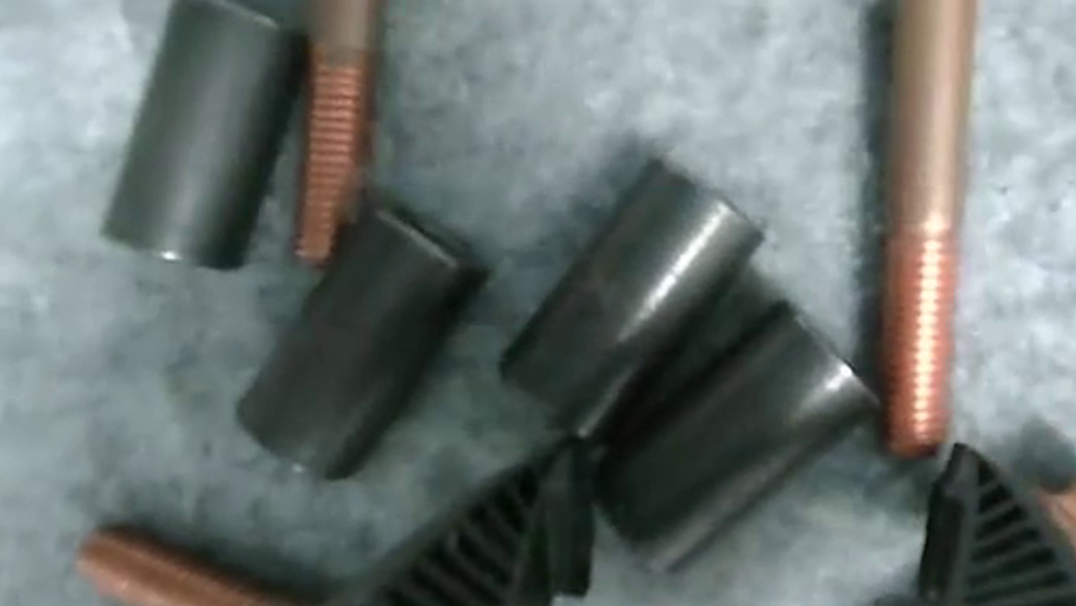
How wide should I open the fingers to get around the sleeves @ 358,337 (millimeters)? 17 millimeters
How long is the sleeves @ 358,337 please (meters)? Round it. 0.03 meters
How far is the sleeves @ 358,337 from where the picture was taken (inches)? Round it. 5 inches
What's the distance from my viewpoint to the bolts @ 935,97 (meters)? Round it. 0.11 meters
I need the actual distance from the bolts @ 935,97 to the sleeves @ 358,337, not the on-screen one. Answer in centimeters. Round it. 8 centimeters
